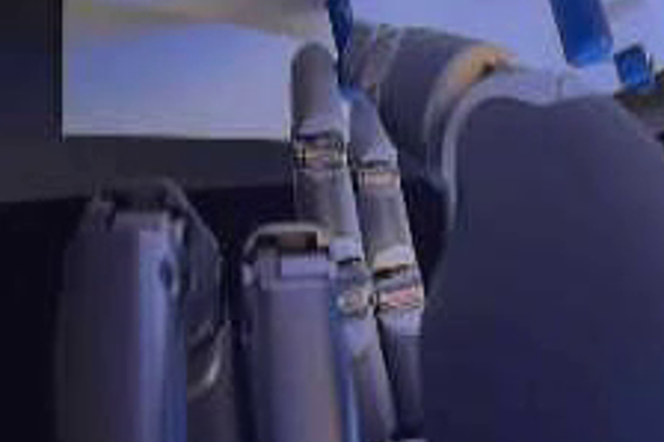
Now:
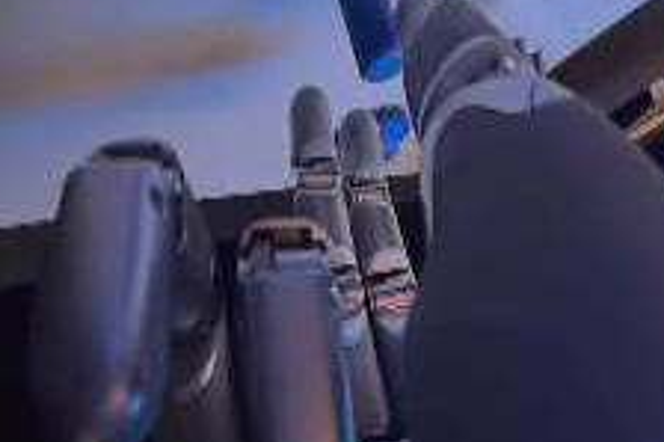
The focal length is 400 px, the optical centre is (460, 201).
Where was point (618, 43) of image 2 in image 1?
out of view
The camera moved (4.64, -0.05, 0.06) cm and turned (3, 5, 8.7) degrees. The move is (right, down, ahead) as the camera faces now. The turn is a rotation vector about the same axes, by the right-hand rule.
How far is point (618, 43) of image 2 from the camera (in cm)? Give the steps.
Match in image 1: out of view, so can't triangulate
Estimated depth ≈ 37.0 cm
